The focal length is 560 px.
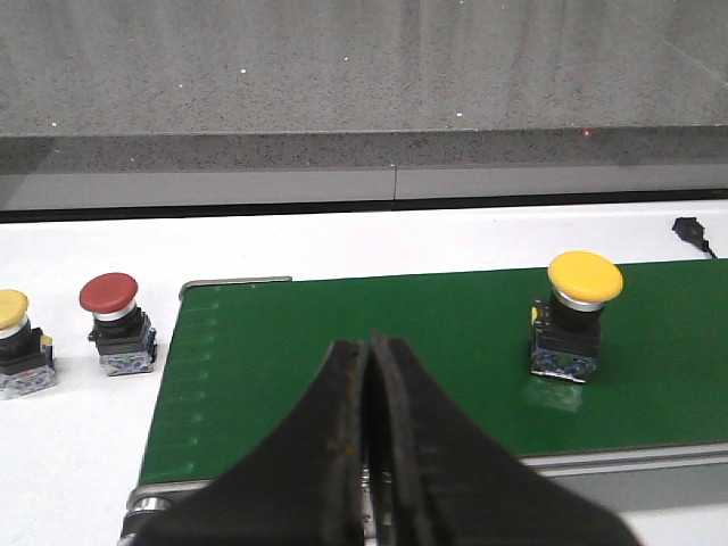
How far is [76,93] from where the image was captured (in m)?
0.591

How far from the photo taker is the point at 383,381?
99mm

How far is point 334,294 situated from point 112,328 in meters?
0.158

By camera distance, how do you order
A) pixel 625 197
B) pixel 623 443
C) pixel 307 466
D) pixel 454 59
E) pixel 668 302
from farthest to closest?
pixel 454 59 > pixel 625 197 > pixel 668 302 > pixel 623 443 > pixel 307 466

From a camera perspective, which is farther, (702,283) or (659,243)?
(659,243)

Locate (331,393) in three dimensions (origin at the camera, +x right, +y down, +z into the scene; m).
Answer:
(-0.006, 0.024, 0.092)

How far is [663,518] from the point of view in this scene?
0.338 metres

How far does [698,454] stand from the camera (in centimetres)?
30.4

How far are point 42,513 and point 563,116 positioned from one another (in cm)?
53.6

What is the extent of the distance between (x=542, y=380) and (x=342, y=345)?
0.836 ft

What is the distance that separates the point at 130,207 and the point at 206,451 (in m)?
0.359

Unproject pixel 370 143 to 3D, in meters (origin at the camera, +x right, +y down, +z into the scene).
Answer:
(0.005, -0.101, 0.541)

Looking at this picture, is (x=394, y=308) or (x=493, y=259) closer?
(x=394, y=308)

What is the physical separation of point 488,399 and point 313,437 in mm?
267

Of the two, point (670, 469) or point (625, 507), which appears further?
point (625, 507)

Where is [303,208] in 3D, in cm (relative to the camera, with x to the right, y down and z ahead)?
(-6.6, -4.2, 59.7)

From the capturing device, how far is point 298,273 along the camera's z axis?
51.5cm

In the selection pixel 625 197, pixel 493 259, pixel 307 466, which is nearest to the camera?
pixel 307 466

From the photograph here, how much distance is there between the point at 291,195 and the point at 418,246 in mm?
145

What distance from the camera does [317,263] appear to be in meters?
0.527

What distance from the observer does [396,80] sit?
2.059 feet

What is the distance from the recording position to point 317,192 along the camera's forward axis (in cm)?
58.5

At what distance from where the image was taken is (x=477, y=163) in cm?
56.1
